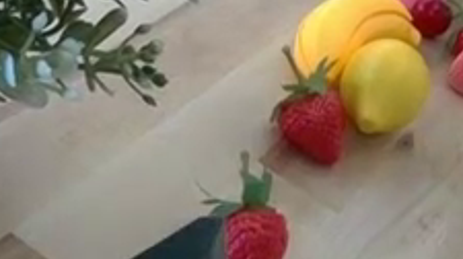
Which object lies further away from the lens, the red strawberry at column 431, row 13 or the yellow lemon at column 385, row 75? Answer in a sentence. Comparing the red strawberry at column 431, row 13 with the yellow lemon at column 385, row 75, the object at greater depth is the red strawberry.
